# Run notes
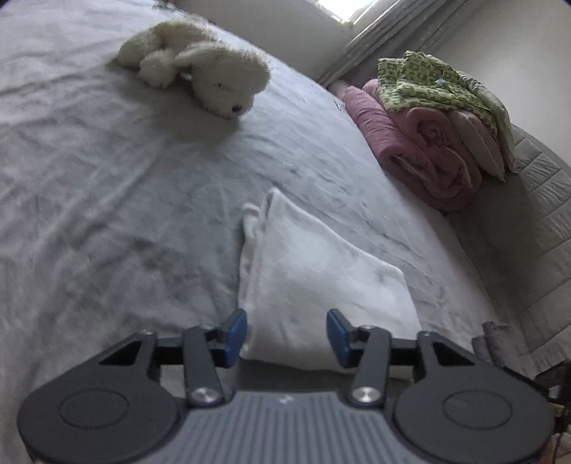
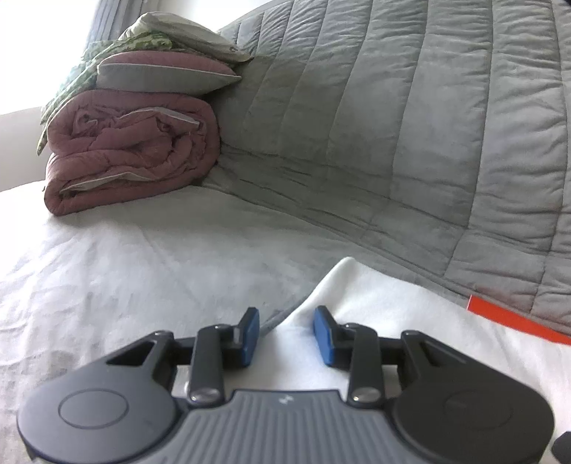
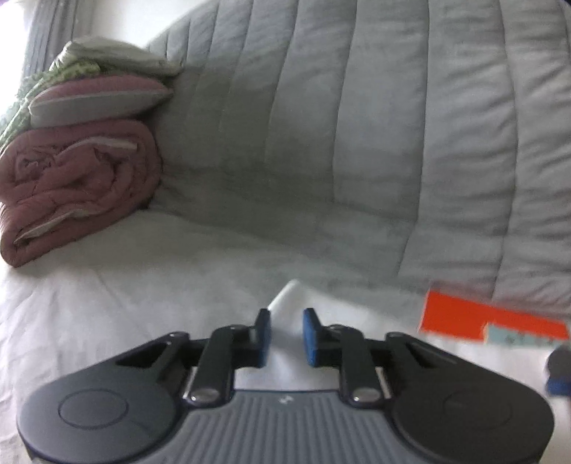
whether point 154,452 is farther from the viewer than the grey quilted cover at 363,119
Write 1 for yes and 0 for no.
0
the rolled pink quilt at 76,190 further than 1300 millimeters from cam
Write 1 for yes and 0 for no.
0
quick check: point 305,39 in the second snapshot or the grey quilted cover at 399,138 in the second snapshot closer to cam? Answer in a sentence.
The grey quilted cover at 399,138 in the second snapshot is closer to the camera.
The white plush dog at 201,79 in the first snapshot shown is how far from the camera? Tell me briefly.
Somewhere near 376 millimeters.
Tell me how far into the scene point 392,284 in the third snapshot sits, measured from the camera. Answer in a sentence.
The camera is 337 millimeters from point 392,284 in the third snapshot.
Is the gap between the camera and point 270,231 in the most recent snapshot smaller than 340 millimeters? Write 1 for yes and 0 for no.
0
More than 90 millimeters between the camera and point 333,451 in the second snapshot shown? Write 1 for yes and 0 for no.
0
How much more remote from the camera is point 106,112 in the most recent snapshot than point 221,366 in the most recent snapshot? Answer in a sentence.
Depth difference is 500 millimeters.
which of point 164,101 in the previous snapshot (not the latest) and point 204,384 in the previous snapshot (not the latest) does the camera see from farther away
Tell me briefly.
Point 164,101 in the previous snapshot (not the latest), I'd say.
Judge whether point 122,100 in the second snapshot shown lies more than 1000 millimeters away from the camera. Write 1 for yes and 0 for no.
0
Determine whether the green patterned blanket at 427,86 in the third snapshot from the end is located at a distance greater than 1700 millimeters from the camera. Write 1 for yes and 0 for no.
0
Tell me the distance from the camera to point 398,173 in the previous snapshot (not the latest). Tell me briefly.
Around 409 millimeters.
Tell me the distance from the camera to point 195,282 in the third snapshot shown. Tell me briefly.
373 millimeters, roughly.
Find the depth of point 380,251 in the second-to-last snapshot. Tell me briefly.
382 millimeters, roughly.
